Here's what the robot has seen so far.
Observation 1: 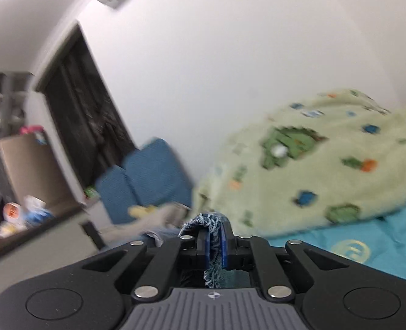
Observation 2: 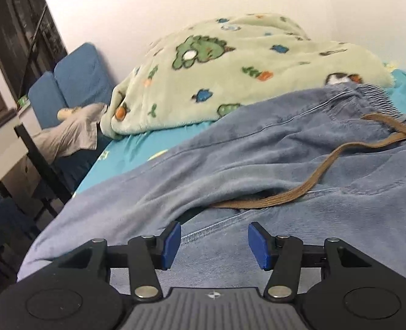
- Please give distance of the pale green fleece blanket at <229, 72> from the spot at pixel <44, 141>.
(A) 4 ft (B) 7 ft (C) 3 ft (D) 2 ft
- C
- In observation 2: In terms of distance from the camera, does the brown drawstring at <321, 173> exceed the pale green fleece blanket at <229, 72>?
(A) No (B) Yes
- A
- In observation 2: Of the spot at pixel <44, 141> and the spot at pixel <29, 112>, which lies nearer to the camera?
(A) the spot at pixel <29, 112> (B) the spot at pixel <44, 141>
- B
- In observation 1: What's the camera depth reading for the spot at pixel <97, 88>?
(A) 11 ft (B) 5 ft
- B
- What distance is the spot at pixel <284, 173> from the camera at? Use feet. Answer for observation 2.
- 1 ft
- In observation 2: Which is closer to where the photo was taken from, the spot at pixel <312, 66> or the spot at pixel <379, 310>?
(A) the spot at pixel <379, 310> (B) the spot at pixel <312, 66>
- A
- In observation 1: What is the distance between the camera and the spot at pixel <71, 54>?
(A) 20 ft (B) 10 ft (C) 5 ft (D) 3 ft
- C
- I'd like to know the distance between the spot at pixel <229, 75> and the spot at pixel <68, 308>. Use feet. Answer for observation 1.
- 4 ft
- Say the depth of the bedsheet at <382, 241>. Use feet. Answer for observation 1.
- 1 ft
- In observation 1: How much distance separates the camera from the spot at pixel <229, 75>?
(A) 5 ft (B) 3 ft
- B
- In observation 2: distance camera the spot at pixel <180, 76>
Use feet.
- 2 ft
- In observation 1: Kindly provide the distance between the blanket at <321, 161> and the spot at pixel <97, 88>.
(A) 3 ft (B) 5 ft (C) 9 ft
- B
